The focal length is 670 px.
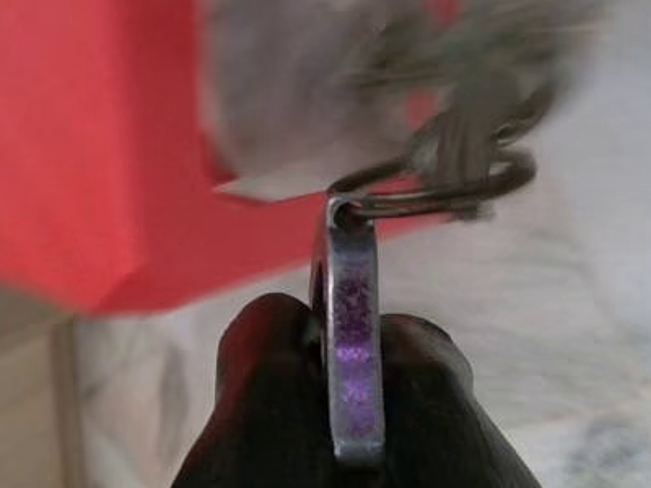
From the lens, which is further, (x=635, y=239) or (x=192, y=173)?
(x=635, y=239)

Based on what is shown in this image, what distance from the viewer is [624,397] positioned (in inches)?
25.11

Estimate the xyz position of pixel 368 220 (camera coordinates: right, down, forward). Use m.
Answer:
(0.005, -0.003, 0.077)

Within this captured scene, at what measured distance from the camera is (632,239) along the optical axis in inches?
23.50

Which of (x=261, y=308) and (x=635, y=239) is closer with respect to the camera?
(x=261, y=308)

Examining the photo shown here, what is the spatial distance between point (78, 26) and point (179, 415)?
783 mm

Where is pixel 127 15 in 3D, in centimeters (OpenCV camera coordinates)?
(-8.4, -9.6, 28.3)

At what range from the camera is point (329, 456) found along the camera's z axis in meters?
0.063

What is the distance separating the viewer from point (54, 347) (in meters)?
0.916

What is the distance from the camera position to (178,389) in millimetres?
956

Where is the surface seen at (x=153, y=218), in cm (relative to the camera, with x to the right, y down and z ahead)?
(-8.4, -1.2, 32.2)

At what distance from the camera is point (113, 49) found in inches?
11.10

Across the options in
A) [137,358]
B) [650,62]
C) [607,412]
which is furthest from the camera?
[137,358]

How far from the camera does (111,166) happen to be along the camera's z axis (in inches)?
11.91

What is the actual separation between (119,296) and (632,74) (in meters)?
0.452

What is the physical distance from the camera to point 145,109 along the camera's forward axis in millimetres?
302

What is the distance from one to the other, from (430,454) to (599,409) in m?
0.659

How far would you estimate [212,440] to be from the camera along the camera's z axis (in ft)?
0.212

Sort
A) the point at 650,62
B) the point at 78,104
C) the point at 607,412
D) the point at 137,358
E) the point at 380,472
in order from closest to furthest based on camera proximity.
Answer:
the point at 380,472
the point at 78,104
the point at 650,62
the point at 607,412
the point at 137,358

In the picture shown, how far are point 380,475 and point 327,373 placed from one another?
0.012 m

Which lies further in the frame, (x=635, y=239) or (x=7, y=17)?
(x=635, y=239)

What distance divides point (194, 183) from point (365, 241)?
0.271 meters

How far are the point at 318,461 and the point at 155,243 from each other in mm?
278
